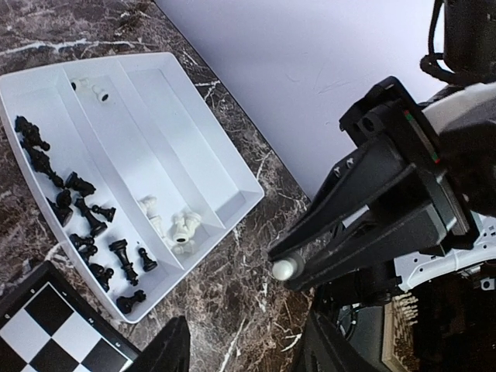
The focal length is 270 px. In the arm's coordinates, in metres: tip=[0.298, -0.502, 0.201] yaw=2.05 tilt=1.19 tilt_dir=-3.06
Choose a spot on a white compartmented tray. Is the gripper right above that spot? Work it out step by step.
White compartmented tray: pixel (153, 141)
Where the gripper would land: (116, 329)
Offset right in the image ≈ 0.000 m
Offset up in the image ≈ 0.216 m
Image right, in the arm's axes = (cos(yaw), sin(yaw)) = (cos(2.05), sin(2.05)) = (-0.461, 0.887)
Image up, in the arm's axes = (-sin(yaw), cos(yaw)) = (-0.887, -0.461)
Move = offset right × image right + offset up × image up = 0.000 × (-0.461, 0.887) + 0.216 × (-0.887, -0.461) = (-0.192, -0.100) m
Goal = tip + move = (0.298, -0.502) + (-0.192, -0.100) = (0.106, -0.602) m
Length of the move = √((-0.192)² + (-0.100)²) = 0.216 m
Lined up (within 0.02 m)? 0.216 ≥ 0.02, so no
